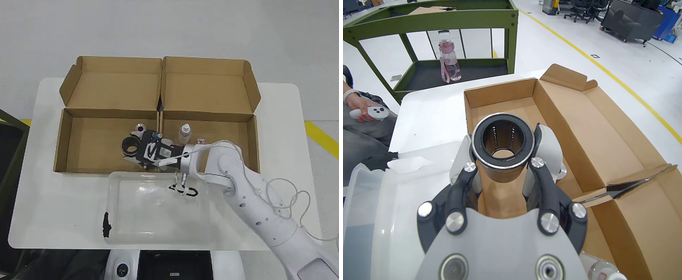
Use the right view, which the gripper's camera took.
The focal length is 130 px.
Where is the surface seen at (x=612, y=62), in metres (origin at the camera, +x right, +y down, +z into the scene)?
(1.558, -1.063, 1.766)

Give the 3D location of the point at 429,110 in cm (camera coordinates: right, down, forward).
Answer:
(-25.2, -7.5, 39.9)

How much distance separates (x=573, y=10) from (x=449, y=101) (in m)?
4.241

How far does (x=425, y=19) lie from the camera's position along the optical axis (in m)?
0.423

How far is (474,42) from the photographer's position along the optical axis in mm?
1553

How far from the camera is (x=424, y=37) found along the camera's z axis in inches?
86.62

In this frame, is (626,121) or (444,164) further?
(626,121)

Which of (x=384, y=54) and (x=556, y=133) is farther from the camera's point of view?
(x=384, y=54)

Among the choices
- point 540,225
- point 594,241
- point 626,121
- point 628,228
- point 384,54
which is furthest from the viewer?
point 384,54

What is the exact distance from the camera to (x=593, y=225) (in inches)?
8.80

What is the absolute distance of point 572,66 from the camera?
1.641m

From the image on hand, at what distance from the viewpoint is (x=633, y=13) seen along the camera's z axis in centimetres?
192.6

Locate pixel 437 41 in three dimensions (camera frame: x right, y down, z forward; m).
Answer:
(-0.784, -1.037, 1.364)

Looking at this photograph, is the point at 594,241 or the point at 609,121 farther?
the point at 609,121

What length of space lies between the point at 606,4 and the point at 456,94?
4330mm

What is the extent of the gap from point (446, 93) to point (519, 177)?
37.6 centimetres

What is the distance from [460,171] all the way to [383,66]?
2.567 meters

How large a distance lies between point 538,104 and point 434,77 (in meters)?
0.751

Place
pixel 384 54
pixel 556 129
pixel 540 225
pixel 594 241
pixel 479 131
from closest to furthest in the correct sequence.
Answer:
pixel 540 225 → pixel 479 131 → pixel 594 241 → pixel 556 129 → pixel 384 54

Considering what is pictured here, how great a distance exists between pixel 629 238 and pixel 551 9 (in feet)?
14.976

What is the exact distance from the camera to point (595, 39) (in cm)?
229.6

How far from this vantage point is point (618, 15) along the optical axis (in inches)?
84.50

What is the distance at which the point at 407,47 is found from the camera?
73.5cm
